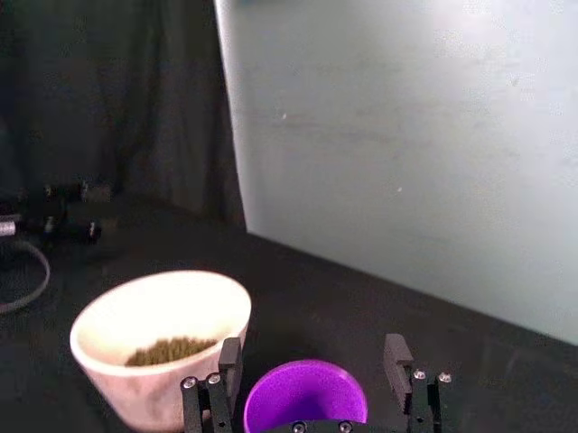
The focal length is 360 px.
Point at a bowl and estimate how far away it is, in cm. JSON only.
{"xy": [193, 304], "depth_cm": 34.1}
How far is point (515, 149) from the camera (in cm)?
58.3
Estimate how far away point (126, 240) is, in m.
0.615
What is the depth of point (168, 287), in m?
0.337
